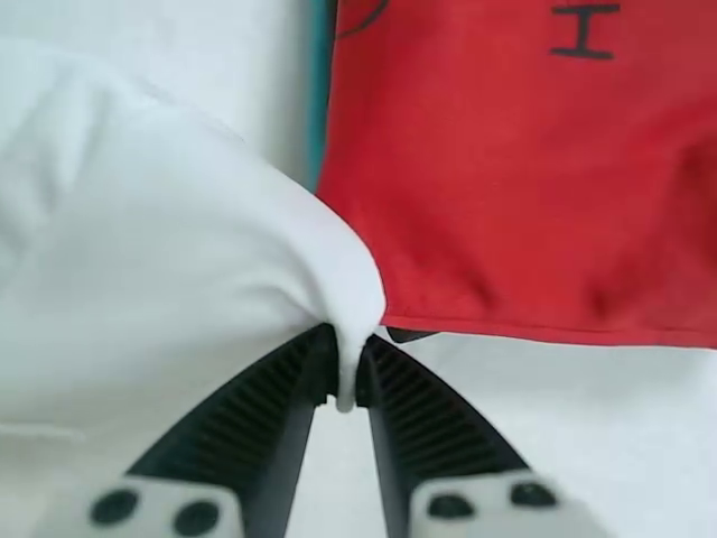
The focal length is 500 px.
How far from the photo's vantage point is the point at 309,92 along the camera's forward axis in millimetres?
193

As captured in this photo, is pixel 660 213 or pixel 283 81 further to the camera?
pixel 283 81

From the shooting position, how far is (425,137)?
0.133 m

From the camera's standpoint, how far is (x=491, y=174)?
0.441 ft

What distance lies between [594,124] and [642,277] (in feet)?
0.142

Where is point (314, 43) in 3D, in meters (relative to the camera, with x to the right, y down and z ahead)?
(-0.020, -0.084, 0.189)

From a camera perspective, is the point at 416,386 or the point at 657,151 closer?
the point at 416,386

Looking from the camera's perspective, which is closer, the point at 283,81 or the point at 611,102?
the point at 611,102

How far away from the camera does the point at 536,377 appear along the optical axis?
0.627 feet

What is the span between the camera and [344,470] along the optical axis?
184 millimetres

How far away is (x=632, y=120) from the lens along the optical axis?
0.448 ft

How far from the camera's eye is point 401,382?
112 millimetres

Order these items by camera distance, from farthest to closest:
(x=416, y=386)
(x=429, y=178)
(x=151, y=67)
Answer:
(x=151, y=67)
(x=429, y=178)
(x=416, y=386)

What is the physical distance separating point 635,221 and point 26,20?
0.221 m

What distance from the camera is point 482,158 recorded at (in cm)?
13.4

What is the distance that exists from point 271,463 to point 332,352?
4.4 cm

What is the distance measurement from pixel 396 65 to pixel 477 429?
0.095 meters

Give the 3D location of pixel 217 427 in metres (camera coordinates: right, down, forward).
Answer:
(-0.028, 0.029, 0.094)

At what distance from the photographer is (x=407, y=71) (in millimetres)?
135

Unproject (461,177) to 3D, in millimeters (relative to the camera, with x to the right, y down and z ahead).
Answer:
(24, -24, 134)

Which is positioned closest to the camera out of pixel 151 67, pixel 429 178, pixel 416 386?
pixel 416 386

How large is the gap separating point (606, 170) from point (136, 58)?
168 mm

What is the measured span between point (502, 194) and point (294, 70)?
0.104 meters
